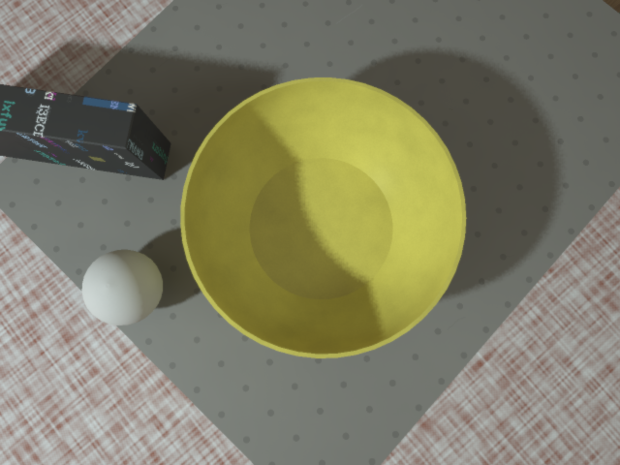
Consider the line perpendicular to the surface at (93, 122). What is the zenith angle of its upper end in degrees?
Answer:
0
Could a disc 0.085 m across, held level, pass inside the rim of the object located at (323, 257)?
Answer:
yes
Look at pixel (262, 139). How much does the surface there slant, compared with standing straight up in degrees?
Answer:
34
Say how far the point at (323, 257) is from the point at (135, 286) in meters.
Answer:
0.112
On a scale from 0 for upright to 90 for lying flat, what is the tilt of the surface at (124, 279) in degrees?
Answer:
66
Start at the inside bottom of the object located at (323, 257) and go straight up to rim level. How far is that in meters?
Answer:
0.051
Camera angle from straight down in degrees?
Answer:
9
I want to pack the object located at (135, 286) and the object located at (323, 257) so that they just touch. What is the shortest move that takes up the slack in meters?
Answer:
0.032
